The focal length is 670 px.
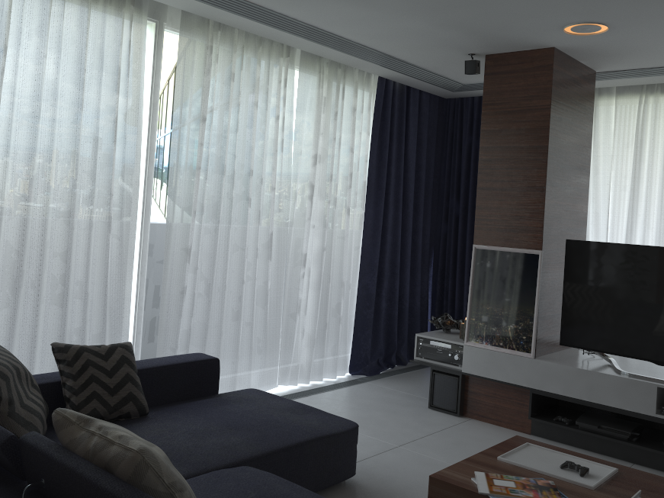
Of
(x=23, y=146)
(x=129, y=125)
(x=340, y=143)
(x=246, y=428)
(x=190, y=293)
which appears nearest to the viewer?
(x=246, y=428)

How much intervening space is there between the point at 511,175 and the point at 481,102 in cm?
195

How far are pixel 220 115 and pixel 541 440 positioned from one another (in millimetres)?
2967

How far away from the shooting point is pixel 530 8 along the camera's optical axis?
3657 millimetres

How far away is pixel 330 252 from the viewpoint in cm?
544

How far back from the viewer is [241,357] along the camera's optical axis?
15.9 feet

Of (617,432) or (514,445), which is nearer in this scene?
(514,445)

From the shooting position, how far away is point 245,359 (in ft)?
15.9

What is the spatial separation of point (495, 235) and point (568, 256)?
485 mm

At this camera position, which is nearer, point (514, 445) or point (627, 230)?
point (514, 445)

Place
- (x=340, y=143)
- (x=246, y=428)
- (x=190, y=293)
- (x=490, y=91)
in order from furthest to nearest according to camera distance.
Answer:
(x=340, y=143) > (x=490, y=91) > (x=190, y=293) > (x=246, y=428)

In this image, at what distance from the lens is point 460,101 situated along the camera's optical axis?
6.41 m

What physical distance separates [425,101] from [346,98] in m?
1.12

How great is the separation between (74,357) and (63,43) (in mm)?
1759

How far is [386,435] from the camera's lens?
4.31 meters

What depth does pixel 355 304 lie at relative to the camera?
5.78m

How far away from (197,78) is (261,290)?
157cm

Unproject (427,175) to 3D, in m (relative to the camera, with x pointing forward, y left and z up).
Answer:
(6.46, -0.91, 0.71)

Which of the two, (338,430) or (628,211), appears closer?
(338,430)

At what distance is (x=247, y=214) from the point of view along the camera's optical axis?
183 inches

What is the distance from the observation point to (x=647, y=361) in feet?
15.3

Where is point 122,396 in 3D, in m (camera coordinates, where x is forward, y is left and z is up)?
(3.14, 0.97, -0.68)

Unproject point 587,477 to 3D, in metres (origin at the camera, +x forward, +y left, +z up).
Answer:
(2.87, -1.04, -0.93)
